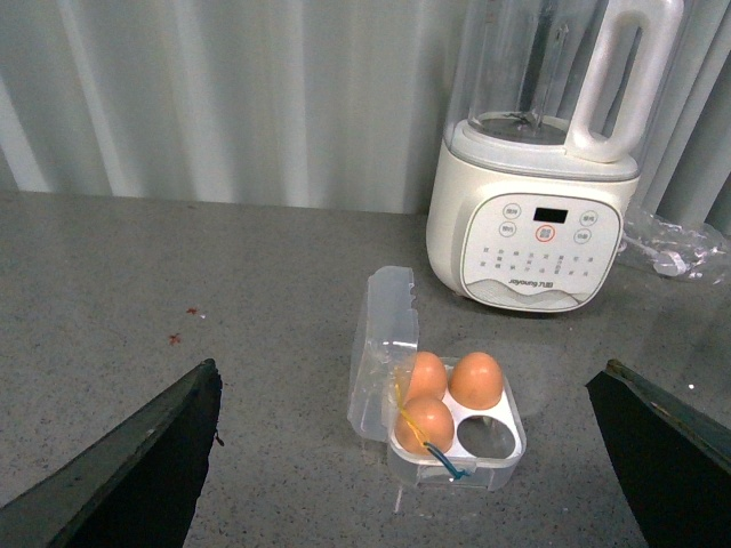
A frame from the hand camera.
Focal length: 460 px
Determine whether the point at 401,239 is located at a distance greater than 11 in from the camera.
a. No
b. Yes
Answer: b.
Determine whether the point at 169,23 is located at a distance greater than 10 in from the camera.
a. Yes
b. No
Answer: a.
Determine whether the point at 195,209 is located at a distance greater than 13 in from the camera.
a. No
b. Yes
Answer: b.
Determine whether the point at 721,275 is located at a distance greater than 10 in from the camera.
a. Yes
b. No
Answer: a.
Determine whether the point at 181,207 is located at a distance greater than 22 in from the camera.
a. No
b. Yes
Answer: b.
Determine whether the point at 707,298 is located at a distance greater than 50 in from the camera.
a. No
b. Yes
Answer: a.
